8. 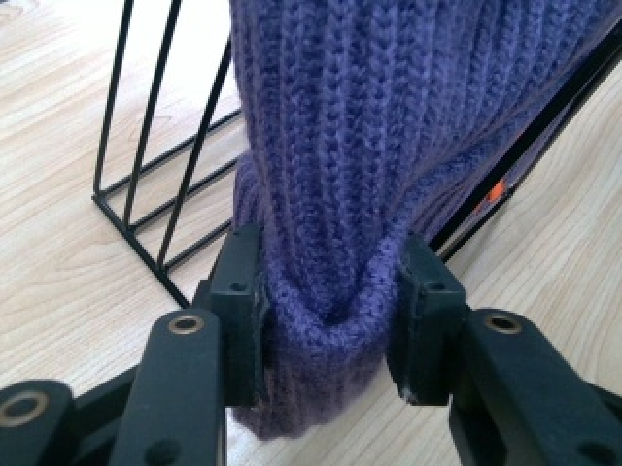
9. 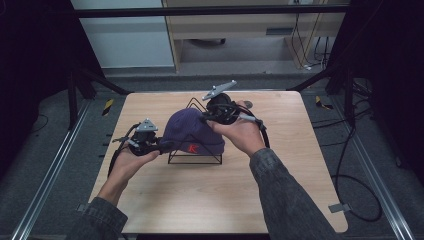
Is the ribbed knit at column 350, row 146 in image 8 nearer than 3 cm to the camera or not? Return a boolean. false
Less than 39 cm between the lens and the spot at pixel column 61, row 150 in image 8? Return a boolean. true
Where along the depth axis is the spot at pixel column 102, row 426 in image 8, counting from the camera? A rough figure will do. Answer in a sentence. I'd say 6 cm.
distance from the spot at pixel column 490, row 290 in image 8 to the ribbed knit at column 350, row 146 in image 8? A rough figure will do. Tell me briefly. About 18 cm.
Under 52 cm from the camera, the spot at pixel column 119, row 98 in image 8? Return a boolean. true
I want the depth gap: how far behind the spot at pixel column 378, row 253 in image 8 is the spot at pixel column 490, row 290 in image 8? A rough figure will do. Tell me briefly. 14 cm.
